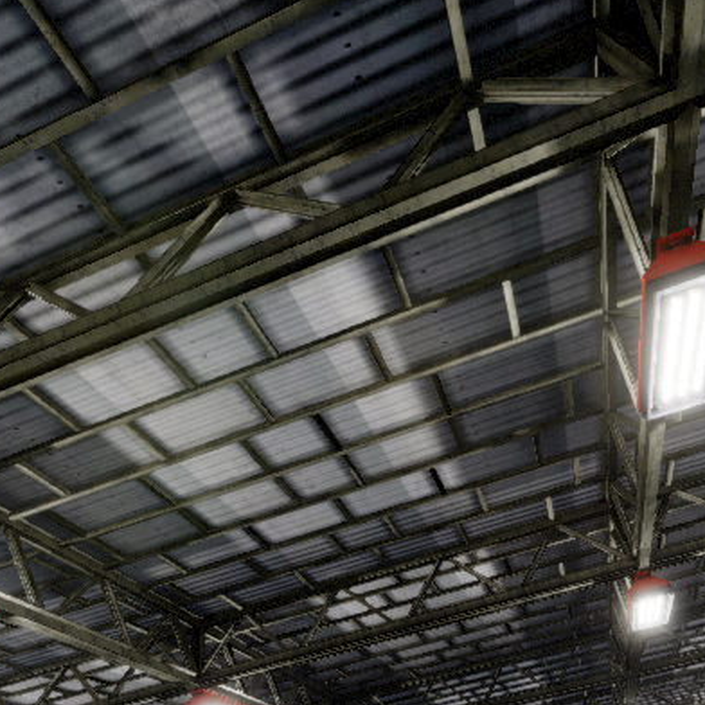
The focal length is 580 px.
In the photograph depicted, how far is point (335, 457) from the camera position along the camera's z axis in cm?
743

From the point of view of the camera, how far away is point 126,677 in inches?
404

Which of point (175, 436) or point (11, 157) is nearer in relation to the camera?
point (11, 157)

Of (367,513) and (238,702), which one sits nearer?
(367,513)

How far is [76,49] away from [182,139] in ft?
2.76

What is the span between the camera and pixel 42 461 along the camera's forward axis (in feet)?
21.3

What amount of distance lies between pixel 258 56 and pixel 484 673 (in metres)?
17.5

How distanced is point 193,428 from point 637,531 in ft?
20.3

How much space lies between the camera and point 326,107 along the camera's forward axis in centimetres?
419

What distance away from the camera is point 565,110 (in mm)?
4547

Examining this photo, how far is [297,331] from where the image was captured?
18.8 ft

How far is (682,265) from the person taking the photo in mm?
3965

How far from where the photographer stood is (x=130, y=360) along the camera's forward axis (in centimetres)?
561

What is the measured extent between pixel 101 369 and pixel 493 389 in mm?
4388

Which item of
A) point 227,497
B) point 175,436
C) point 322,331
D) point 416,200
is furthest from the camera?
point 227,497

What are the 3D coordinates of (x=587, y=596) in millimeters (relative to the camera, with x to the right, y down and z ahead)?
(5169, 5422, 12931)

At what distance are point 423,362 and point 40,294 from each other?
382 centimetres

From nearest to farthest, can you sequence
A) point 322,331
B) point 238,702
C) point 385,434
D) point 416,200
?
1. point 416,200
2. point 322,331
3. point 385,434
4. point 238,702

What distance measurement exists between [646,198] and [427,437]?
144 inches

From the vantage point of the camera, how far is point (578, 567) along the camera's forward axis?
11579 mm

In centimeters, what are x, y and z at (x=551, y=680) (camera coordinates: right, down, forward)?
(617, 1028, 1810)

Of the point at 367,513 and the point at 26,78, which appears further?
the point at 367,513

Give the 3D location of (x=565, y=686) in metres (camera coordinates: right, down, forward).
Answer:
(5.30, 8.37, 14.52)
